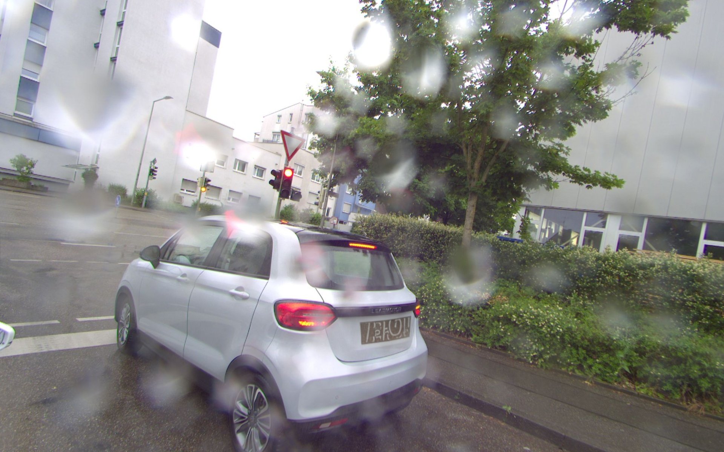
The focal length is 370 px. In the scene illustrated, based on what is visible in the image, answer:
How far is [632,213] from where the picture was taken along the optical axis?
555 inches

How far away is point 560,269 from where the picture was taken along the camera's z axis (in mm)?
7060

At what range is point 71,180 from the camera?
3192 centimetres

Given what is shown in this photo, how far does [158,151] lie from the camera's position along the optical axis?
3241 centimetres

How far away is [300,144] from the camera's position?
10.3 metres

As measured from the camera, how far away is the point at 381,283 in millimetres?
3533

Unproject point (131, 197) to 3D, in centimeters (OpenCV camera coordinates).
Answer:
(-1870, -303, 2990)

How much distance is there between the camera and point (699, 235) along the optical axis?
41.8ft

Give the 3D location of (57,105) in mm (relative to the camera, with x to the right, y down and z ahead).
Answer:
(-25018, -10250, 30363)

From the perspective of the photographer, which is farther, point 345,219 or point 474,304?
point 345,219

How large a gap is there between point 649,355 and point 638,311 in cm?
183

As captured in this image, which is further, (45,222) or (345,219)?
(345,219)

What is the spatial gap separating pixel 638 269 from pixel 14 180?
35.7m

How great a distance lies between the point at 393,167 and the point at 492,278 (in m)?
7.83

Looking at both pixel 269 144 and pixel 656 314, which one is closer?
pixel 656 314

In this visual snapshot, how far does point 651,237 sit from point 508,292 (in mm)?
10059

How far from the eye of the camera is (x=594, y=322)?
576cm

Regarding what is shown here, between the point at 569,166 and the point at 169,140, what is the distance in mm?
34174

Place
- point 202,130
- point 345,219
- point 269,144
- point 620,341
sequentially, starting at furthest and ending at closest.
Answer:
point 345,219 → point 269,144 → point 202,130 → point 620,341

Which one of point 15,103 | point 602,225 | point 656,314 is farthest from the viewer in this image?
point 15,103

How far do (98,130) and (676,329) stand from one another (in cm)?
3661

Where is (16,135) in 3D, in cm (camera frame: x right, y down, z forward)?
(-2665, -747, 2854)

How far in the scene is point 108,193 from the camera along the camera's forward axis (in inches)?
1109
